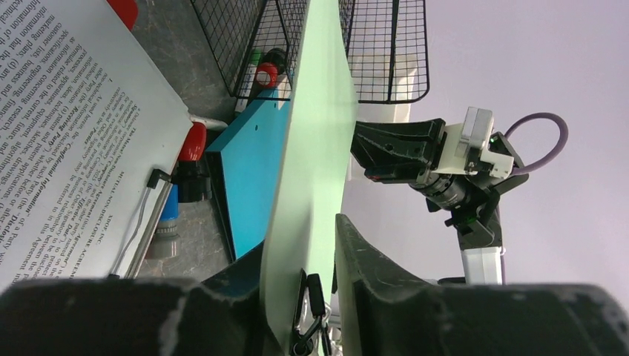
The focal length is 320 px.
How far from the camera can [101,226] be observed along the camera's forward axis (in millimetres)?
202

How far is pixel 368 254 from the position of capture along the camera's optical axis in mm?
94

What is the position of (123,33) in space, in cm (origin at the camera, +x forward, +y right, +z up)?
(19.0, -11.8, 8.8)

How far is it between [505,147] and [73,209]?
0.41 m

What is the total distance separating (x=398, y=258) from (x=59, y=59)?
873mm

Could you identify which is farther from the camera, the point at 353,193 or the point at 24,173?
the point at 353,193

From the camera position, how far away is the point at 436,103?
2.812 ft

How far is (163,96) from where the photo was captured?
0.24m

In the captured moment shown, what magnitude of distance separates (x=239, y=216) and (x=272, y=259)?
36.8cm

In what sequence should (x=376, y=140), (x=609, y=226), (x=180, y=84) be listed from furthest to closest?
(x=609, y=226)
(x=376, y=140)
(x=180, y=84)

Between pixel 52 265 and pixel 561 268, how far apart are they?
3.280 ft

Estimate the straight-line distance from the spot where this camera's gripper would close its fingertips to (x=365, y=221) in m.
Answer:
0.79

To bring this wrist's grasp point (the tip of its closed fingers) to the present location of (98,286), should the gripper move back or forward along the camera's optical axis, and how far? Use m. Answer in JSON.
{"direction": "back", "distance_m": 0.115}

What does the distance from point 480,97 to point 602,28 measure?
0.31m

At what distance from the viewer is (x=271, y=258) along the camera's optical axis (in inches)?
3.03

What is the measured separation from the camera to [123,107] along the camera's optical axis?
0.665 ft

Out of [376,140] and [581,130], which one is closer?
[376,140]

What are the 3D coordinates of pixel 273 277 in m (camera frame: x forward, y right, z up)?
(0.079, -0.011, -0.024)

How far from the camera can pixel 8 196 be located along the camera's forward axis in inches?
5.79

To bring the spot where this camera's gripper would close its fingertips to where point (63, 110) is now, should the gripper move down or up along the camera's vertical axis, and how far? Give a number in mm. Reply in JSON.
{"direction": "up", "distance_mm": 54}

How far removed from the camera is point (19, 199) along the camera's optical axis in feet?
0.50

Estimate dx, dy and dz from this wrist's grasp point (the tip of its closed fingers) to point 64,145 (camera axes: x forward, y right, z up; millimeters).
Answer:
(20, -134, 36)

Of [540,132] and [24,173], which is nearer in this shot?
[24,173]

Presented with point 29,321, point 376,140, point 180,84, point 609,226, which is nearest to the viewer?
point 29,321

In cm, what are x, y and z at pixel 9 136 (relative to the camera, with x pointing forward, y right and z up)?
(14.3, -14.0, 1.9)

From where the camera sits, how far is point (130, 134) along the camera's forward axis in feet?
0.70

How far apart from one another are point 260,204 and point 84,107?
0.35 metres
